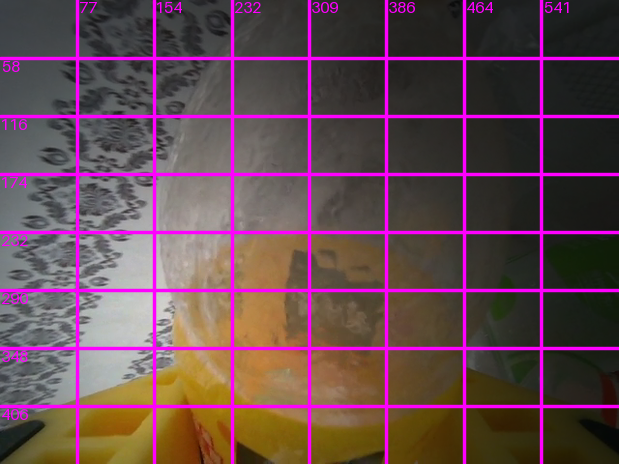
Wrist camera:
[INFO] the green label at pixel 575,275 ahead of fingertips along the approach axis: 2.6 inches
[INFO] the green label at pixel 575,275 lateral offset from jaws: right: 4.4 inches
